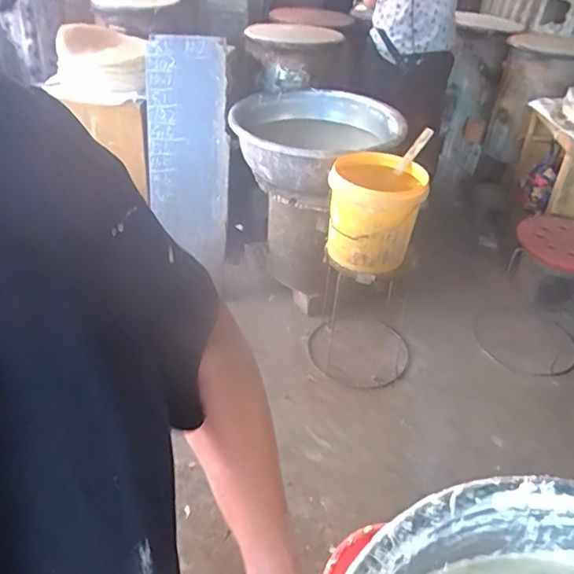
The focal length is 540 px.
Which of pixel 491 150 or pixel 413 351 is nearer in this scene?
pixel 413 351

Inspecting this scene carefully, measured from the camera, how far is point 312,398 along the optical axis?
5.438 feet

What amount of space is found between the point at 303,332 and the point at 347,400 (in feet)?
1.11

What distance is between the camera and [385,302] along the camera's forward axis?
1967 mm

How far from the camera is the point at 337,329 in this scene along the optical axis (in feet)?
6.11

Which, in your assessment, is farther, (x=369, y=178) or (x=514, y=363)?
(x=514, y=363)

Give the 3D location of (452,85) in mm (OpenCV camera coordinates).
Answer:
(781, -952, 2542)

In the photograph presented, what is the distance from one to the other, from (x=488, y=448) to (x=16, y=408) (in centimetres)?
161.5

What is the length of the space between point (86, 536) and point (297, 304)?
1.79m

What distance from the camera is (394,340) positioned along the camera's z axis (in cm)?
189.6

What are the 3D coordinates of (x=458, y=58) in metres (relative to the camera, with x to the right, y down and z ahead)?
(0.760, -1.011, 2.385)

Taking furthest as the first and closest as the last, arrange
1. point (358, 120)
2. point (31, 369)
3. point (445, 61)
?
point (445, 61), point (358, 120), point (31, 369)

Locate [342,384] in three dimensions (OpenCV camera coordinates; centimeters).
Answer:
(17.8, 31.3, 173.4)

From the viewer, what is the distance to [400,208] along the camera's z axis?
136.9 cm

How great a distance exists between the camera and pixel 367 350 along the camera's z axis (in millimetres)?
1831

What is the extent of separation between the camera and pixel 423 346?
6.126 feet

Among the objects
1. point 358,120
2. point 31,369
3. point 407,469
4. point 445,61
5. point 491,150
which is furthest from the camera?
point 491,150

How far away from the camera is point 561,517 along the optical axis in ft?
2.09

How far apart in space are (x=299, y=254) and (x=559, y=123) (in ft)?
3.26

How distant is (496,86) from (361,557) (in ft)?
7.42

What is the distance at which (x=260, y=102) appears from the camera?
191.1 centimetres

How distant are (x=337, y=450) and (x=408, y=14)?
1668 mm

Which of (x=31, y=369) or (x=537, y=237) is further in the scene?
(x=537, y=237)
